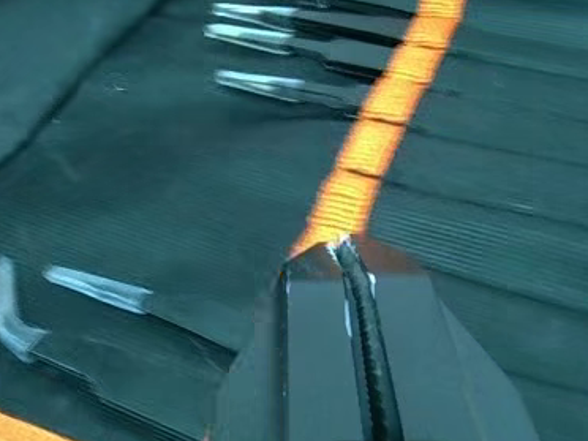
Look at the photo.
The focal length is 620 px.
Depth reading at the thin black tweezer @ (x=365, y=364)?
The thin black tweezer @ (x=365, y=364) sits about 6.7 cm away.
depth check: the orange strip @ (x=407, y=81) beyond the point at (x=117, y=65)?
no
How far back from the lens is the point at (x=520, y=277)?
I'd estimate 11.1 cm.
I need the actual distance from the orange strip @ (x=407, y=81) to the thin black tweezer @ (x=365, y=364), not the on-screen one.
I get 9.6 cm.
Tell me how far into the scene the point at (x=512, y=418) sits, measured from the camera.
The depth is 6.4 cm.
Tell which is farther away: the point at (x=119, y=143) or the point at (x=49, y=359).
It would be the point at (x=119, y=143).
